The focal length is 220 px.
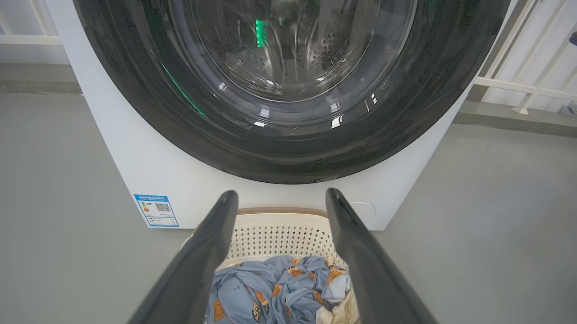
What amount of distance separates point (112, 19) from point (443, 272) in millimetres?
739

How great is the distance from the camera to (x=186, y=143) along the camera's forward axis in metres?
0.329

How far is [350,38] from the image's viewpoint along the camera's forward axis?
1.038 feet

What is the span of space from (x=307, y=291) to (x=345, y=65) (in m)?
0.366

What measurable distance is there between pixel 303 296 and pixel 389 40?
405 mm

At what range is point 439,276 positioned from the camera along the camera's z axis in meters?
0.493

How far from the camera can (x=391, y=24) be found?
28.8 centimetres

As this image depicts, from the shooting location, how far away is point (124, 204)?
56.3 centimetres

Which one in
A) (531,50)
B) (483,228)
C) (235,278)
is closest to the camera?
(235,278)

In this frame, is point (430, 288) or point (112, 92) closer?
point (112, 92)

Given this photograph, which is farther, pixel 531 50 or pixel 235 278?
pixel 531 50

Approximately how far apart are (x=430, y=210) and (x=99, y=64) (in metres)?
0.817

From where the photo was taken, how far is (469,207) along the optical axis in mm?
680

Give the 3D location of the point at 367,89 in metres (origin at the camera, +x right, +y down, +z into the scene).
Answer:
(0.118, -0.103, 0.333)

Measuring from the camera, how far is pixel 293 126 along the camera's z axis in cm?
35.5

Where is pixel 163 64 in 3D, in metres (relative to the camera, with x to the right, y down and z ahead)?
(-0.155, -0.118, 0.275)

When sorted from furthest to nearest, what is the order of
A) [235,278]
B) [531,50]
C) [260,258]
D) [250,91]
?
[531,50] > [260,258] > [235,278] > [250,91]

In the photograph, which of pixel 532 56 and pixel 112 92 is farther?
pixel 532 56

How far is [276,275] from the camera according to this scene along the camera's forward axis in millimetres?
427

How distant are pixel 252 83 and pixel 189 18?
0.116m

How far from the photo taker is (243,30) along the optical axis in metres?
0.306

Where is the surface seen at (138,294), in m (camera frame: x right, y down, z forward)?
(-0.280, 0.255, 0.407)

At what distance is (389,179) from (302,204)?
7.20 inches
